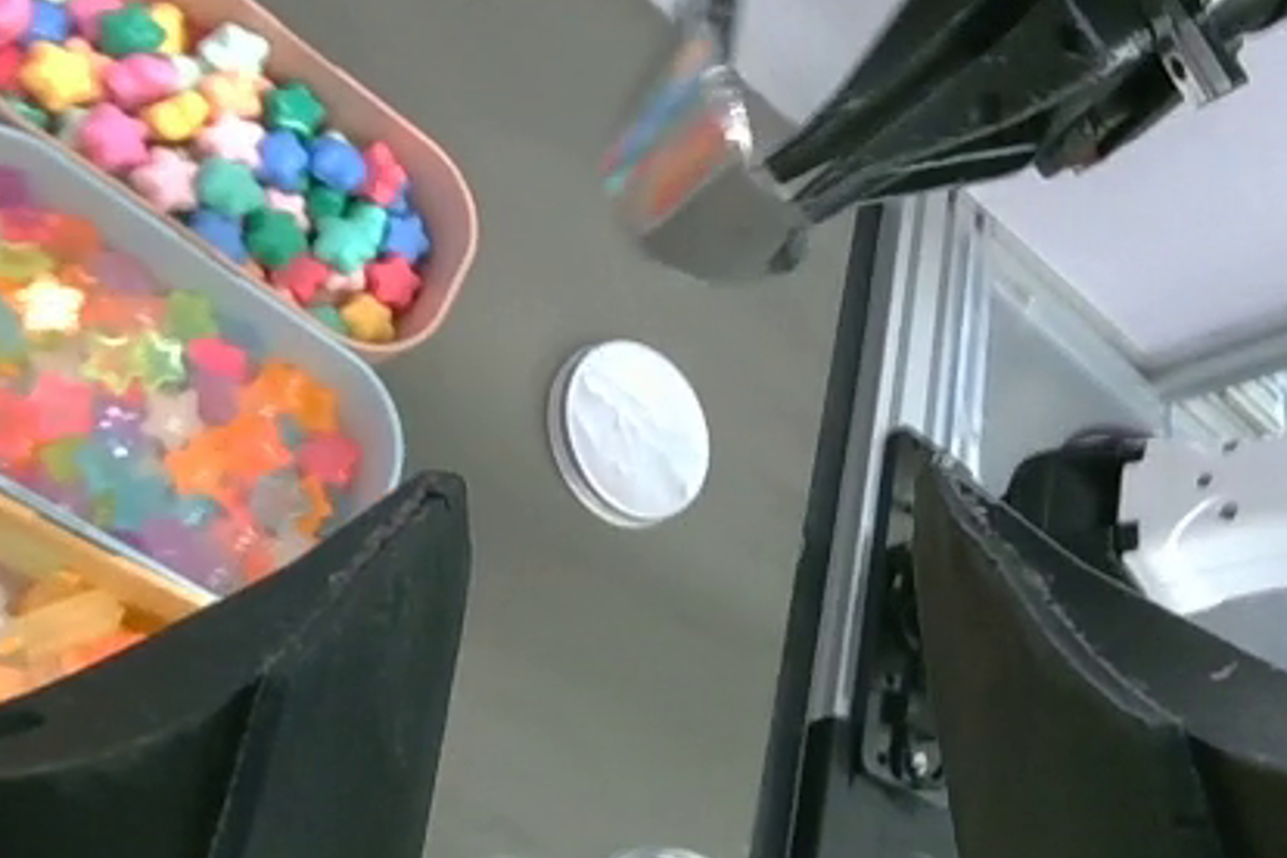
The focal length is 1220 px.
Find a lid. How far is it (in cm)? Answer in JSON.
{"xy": [632, 439], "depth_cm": 55.3}
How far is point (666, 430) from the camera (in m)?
0.568
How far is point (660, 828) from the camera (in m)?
0.507
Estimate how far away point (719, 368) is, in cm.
62.3
